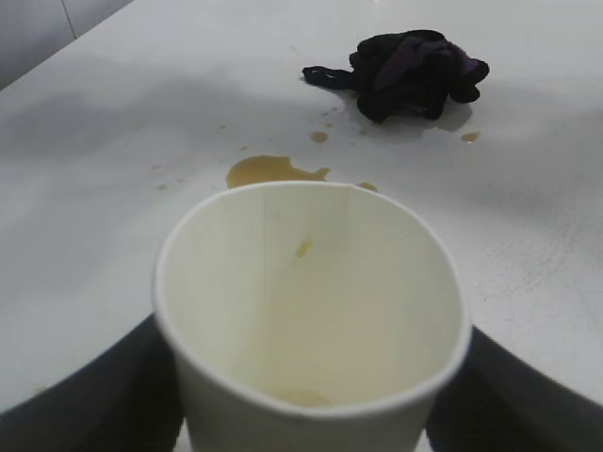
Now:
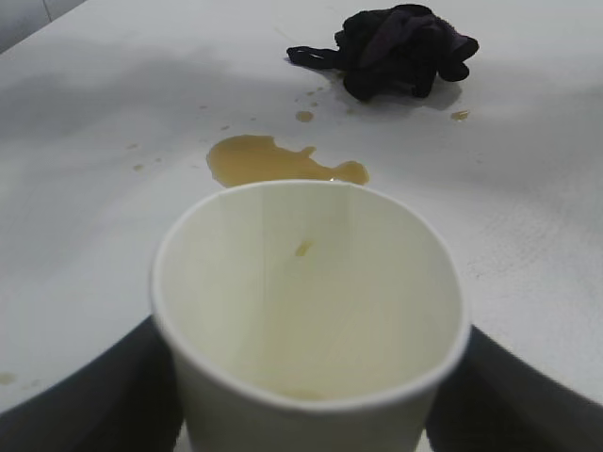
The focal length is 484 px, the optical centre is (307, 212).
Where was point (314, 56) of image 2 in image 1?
[329, 76]
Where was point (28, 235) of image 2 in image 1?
[59, 253]
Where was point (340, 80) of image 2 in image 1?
[354, 101]
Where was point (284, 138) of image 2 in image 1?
[299, 159]
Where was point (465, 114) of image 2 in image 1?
[476, 136]
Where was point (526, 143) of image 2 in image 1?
[534, 166]
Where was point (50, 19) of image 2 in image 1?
[74, 36]
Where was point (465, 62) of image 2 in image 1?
[476, 85]
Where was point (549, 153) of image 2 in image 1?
[557, 176]
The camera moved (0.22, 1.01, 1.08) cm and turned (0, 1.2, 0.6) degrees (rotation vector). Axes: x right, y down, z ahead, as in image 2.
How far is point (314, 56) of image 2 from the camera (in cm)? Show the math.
In image 1: (329, 76)
Lens distortion: small
With the camera's turn undone = (329, 76) rotated by (0, -1.2, -0.6) degrees = (317, 76)
Shift in y = 76 - 56 = 20 px
Pixels from centre = 76 - 212 = -136 px
Depth = (focal length * move down - pixels from centre * move ahead) / shift = (484 * 1.01 - (-136) * 1.08) / 20 = (488.84 - (-146.88)) / 20 = 635.72 / 20 = 31.8 cm
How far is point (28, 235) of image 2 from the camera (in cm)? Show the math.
In image 1: (59, 253)
Lens distortion: small
With the camera's turn undone = (59, 253) rotated by (0, -1.2, -0.6) degrees = (47, 256)
Shift in y = 256 - 235 = 21 px
Pixels from centre = 256 - 212 = 44 px
Depth = (focal length * move down - pixels from centre * move ahead) / shift = (484 * 1.01 - 44 * 1.08) / 21 = (488.84 - 47.52) / 21 = 441.32 / 21 = 21.0 cm
